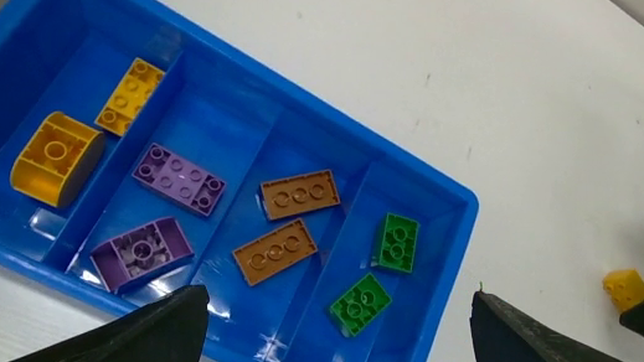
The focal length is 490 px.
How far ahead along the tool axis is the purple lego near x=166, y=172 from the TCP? 19.2 cm.
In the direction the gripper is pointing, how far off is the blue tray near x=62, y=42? 25.4 cm.
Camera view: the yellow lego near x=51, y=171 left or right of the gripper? Left.
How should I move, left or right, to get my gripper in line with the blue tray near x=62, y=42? Left.
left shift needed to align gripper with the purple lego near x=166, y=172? Yep.
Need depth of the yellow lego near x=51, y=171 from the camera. 31.7 cm.
